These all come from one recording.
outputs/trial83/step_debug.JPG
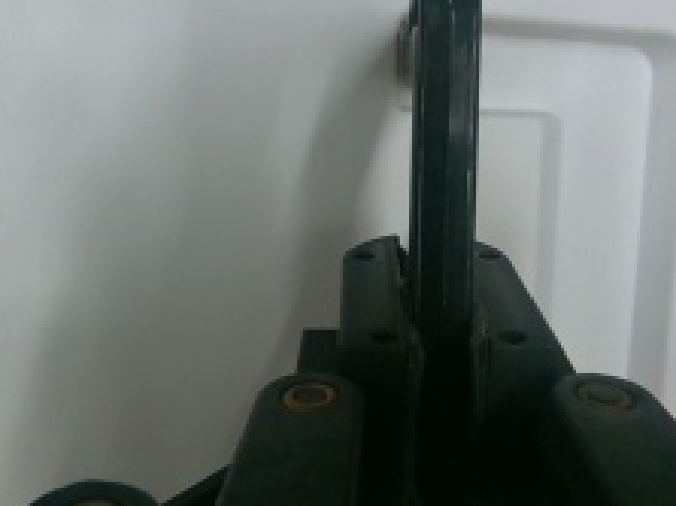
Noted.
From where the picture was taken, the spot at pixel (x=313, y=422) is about 70 mm away.
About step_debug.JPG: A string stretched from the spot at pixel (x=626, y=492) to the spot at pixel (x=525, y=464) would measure 23 mm.
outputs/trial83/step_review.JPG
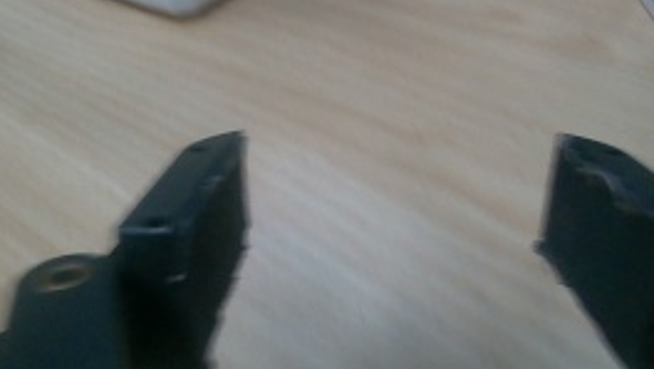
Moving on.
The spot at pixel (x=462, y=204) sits 176 mm from the camera.
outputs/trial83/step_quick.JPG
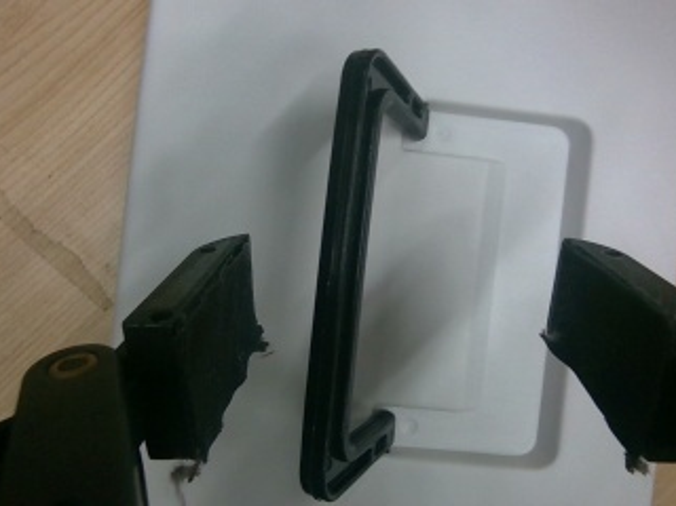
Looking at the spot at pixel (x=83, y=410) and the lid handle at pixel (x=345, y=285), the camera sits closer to the spot at pixel (x=83, y=410).
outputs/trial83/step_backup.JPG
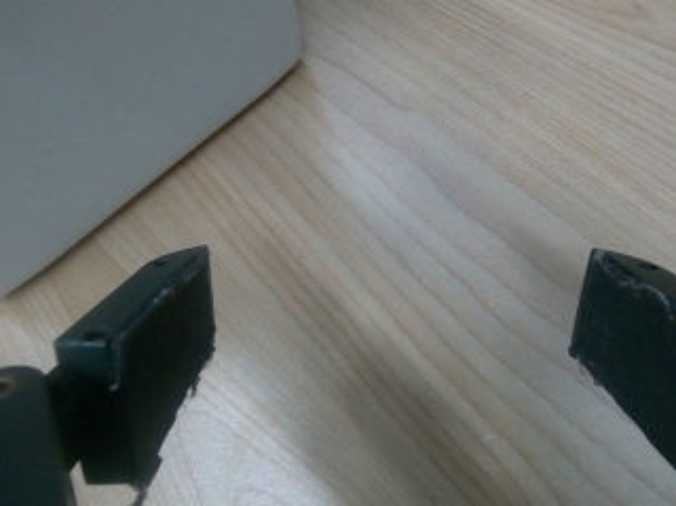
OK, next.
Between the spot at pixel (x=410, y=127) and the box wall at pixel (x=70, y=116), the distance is 111 mm.
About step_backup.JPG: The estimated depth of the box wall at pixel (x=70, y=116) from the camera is 131 mm.
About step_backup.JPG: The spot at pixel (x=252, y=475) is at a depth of 134 mm.
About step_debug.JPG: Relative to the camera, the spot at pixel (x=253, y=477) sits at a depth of 61 mm.
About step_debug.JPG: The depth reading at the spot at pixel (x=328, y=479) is 61 mm.
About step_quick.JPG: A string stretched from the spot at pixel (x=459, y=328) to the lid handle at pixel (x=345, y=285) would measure 62 mm.
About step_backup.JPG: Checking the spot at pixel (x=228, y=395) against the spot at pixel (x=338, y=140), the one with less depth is the spot at pixel (x=228, y=395).
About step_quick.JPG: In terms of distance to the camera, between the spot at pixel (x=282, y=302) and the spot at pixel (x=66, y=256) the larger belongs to the spot at pixel (x=66, y=256).
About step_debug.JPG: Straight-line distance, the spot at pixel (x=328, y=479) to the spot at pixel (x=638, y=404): 35 mm.
